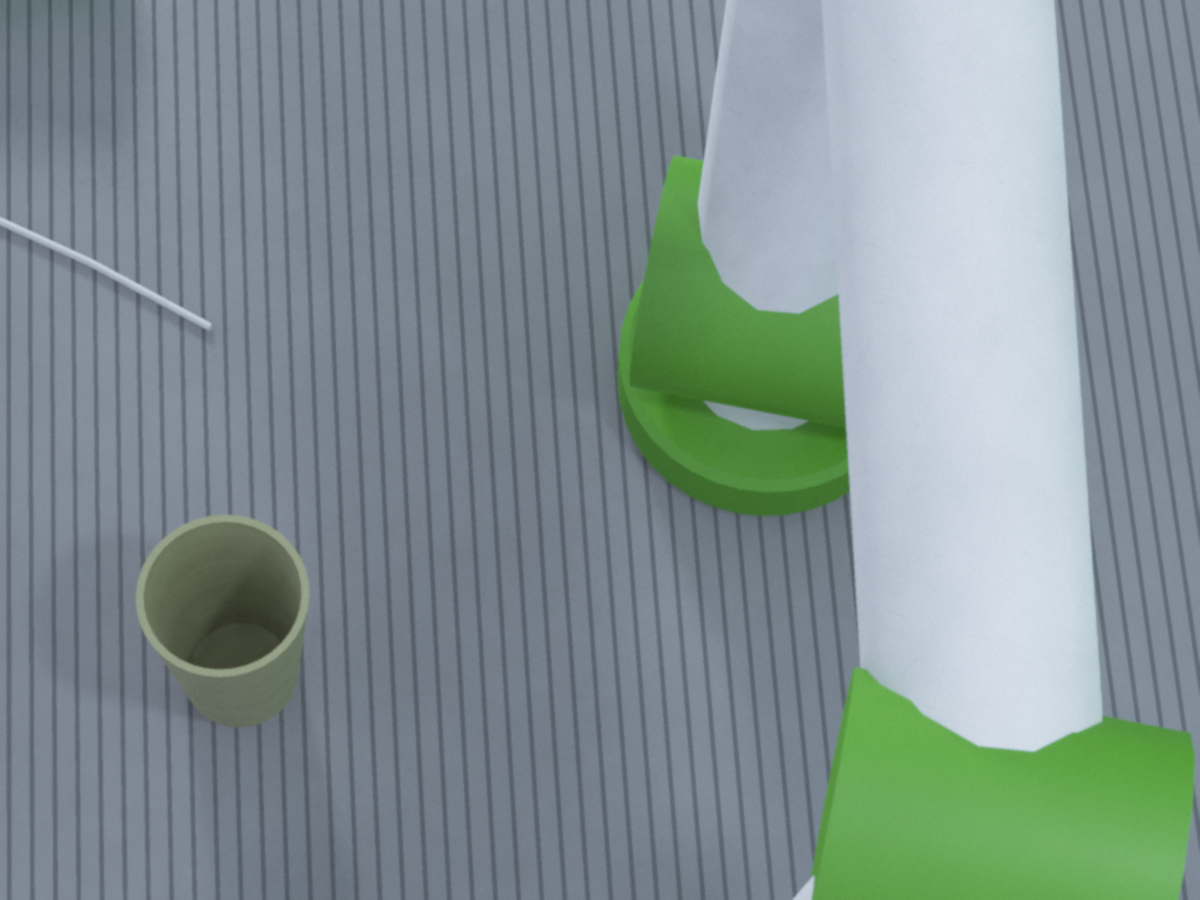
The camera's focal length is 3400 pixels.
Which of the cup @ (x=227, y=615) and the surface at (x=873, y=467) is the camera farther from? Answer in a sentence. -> The cup @ (x=227, y=615) sits farther back.
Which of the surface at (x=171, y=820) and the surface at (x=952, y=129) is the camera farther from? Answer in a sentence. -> The surface at (x=171, y=820) sits farther back.
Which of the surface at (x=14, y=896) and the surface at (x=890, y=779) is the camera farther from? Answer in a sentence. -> The surface at (x=14, y=896) sits farther back.
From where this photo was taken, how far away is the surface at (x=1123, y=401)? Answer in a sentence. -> I'd say 1.48 m.
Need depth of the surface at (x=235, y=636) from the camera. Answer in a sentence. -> I'd estimate 1.42 m.
